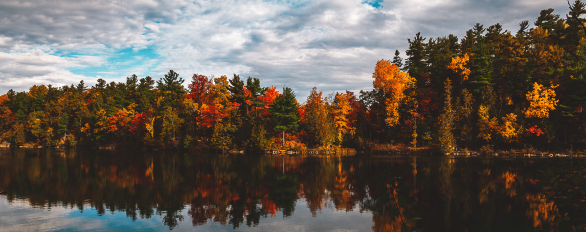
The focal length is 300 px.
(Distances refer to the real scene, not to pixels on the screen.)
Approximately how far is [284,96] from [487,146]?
29.4m

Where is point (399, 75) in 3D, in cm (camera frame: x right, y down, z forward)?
(1622, -625, 4616)

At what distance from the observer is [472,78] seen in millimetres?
44906

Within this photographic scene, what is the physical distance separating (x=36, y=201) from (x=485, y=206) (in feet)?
70.6

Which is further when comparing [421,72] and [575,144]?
[421,72]

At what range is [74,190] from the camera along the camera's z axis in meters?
17.6

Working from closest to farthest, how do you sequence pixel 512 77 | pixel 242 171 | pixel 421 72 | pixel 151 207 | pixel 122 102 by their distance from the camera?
pixel 151 207, pixel 242 171, pixel 512 77, pixel 421 72, pixel 122 102

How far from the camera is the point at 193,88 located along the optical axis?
65.8m

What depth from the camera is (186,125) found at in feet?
190

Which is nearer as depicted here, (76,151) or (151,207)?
(151,207)

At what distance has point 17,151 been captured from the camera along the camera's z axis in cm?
5531

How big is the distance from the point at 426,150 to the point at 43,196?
41373mm

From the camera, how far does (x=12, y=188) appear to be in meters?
18.1

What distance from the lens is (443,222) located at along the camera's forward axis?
1140cm

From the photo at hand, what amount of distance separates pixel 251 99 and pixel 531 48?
47.2 meters

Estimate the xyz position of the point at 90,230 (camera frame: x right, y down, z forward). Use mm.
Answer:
(-7284, 4099, 10844)

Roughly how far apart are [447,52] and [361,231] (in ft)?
182

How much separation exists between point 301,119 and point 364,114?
11.1m

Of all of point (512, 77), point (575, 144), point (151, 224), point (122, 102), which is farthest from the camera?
point (122, 102)

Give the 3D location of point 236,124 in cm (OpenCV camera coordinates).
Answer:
(-968, 143, 5188)

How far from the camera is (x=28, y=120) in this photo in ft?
244

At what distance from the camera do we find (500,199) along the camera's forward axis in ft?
49.3

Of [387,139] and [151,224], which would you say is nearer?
[151,224]
